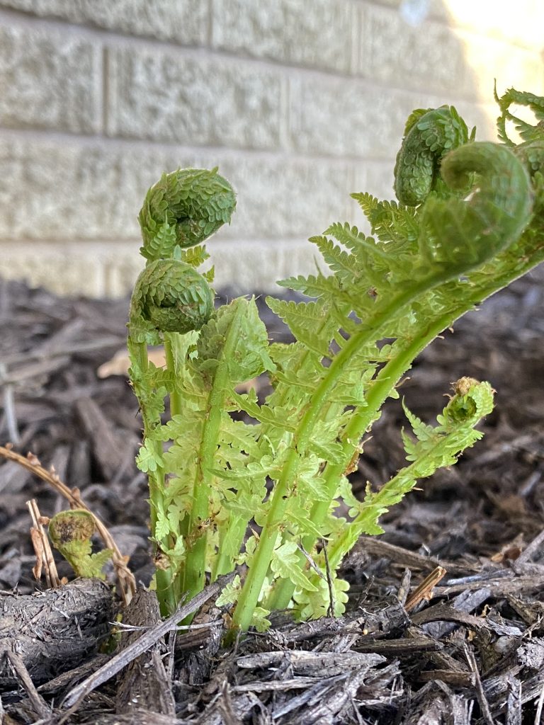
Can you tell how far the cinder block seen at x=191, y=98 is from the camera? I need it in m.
2.33 m.
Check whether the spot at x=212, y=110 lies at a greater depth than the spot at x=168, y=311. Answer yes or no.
Yes.
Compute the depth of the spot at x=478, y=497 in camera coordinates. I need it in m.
1.30 m.
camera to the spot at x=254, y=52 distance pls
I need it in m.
2.44 m.
